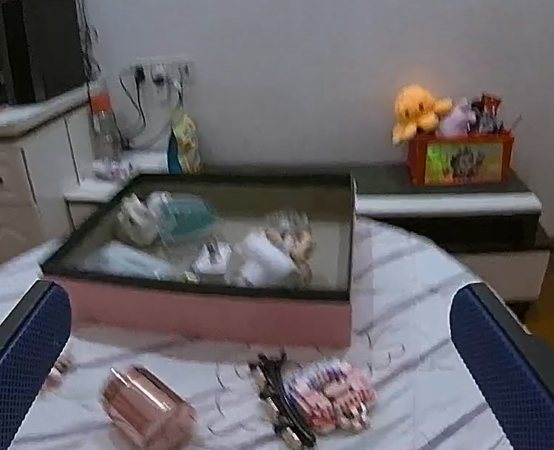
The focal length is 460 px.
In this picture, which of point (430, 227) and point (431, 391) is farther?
point (430, 227)

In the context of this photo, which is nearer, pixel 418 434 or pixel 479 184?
pixel 418 434

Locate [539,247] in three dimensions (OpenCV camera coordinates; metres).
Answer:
(0.773, 0.091, 1.187)

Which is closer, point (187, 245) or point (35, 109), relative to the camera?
point (187, 245)

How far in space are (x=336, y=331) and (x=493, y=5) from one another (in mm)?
1355

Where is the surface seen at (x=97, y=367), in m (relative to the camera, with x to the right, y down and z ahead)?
(-0.141, 0.119, 0.334)

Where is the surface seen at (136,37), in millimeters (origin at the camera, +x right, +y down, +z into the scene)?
(-489, -644, 1433)

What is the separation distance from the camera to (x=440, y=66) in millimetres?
1355

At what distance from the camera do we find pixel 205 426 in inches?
11.27

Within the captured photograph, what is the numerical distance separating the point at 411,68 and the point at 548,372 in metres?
1.454

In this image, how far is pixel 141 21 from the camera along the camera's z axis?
140.3 centimetres

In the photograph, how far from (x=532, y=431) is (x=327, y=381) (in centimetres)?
23.2

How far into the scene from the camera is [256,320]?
0.351 meters

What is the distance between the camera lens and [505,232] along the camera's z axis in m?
1.211

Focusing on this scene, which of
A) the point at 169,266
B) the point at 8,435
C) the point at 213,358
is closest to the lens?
the point at 8,435

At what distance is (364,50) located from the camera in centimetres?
136.7

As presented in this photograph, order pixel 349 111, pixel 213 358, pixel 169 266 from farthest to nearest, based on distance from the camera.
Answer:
1. pixel 349 111
2. pixel 169 266
3. pixel 213 358

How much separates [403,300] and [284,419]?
0.165 meters

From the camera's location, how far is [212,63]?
4.751 feet

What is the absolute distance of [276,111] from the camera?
149.8cm

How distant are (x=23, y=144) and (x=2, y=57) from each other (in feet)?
1.151

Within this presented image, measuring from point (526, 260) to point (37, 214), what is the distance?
1.439 m

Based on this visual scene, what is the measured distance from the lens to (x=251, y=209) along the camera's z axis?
1.812 feet
